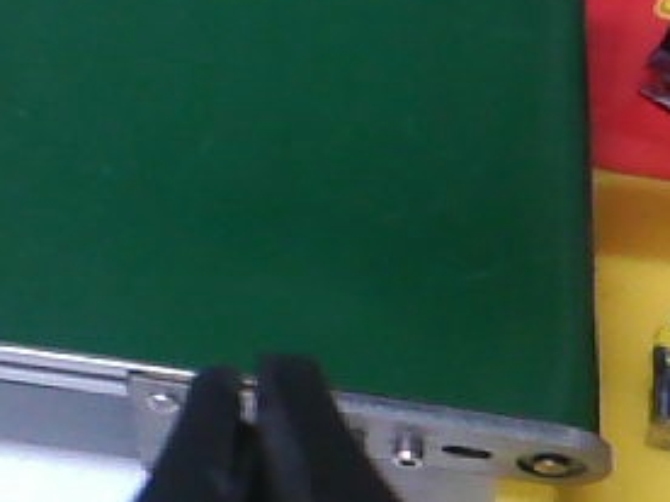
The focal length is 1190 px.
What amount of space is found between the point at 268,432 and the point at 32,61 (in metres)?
0.243

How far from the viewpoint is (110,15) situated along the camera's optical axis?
0.328m

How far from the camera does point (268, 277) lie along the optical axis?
0.296m

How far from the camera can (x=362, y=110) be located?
1.055 ft

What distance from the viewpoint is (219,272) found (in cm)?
29.6

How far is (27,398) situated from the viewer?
0.335m

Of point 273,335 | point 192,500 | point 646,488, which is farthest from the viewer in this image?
point 646,488

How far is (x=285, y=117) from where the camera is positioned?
31.8 cm

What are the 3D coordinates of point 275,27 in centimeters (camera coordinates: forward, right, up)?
(33.1, -1.6, 6.3)

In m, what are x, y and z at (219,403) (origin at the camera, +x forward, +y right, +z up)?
(0.104, -0.010, -0.013)

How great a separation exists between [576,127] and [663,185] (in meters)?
0.053

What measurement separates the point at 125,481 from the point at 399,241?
108 millimetres

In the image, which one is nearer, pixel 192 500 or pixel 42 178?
pixel 192 500

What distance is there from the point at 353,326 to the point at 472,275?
33 mm

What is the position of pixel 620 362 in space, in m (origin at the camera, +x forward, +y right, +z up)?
(0.369, 0.084, -0.032)

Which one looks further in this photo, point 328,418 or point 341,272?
point 341,272

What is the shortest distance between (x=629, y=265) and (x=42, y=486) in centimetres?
19.0

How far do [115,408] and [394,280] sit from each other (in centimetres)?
8.9

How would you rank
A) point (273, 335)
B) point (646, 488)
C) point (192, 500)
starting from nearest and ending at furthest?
point (192, 500)
point (273, 335)
point (646, 488)

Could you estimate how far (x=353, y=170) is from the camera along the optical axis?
1.026 ft

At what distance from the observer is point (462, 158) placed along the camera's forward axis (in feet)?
1.040

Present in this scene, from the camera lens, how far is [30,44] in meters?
0.321

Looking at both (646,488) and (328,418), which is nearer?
(328,418)
